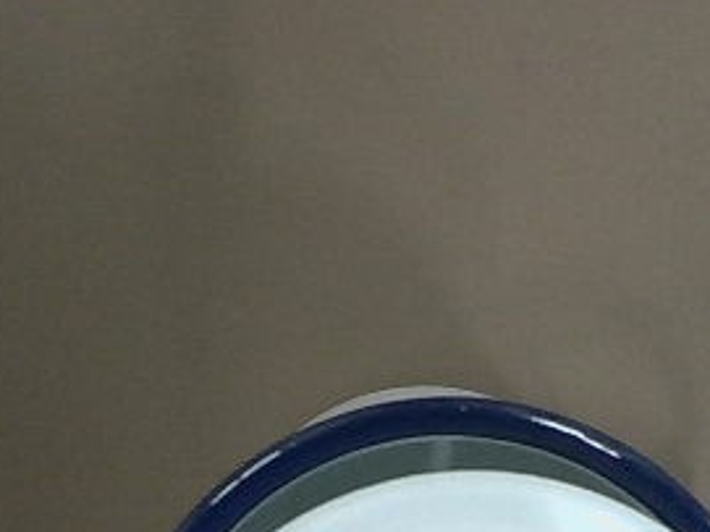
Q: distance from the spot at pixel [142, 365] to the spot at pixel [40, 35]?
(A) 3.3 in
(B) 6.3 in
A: (A)
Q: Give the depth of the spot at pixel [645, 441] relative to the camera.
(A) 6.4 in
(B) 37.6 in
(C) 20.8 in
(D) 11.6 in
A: (D)
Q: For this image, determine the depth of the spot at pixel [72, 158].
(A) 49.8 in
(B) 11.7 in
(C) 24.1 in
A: (B)
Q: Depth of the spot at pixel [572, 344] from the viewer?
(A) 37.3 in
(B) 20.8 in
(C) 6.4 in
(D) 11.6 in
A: (D)
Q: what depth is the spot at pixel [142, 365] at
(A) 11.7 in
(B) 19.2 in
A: (A)
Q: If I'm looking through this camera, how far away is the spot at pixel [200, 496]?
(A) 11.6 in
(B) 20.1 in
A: (A)
